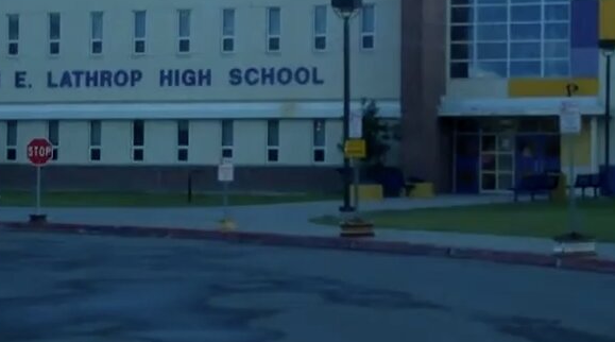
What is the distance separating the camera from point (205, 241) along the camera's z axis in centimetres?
3209

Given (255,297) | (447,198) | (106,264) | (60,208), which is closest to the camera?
(255,297)

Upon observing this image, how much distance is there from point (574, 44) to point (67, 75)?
810 inches

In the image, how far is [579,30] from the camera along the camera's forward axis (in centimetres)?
5559

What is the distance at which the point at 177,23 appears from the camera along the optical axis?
60703mm

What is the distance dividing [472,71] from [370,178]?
5975 millimetres

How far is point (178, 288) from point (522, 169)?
37.6 metres

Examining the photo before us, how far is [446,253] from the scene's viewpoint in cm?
2775

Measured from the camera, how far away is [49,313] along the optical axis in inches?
705

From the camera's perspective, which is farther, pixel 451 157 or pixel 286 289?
pixel 451 157

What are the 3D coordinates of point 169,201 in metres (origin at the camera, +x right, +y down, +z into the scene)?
(-4.59, 1.00, 51.29)

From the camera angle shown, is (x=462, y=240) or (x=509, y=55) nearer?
(x=462, y=240)

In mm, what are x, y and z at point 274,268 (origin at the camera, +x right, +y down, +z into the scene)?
(-524, 1555, 24679)

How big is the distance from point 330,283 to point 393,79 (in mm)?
35528

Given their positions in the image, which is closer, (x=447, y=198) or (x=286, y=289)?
(x=286, y=289)

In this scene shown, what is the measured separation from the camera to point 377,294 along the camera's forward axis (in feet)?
66.0

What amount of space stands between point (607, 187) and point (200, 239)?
2512 cm

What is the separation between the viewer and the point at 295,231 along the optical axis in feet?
111

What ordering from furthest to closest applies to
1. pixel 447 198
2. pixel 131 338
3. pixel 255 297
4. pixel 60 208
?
pixel 447 198, pixel 60 208, pixel 255 297, pixel 131 338

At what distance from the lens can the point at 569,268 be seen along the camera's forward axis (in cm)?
2470

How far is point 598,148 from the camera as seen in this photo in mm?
55391

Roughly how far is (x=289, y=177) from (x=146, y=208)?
43.9 feet

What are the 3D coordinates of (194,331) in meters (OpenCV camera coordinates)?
(-1.16, 1.65, 15.93)
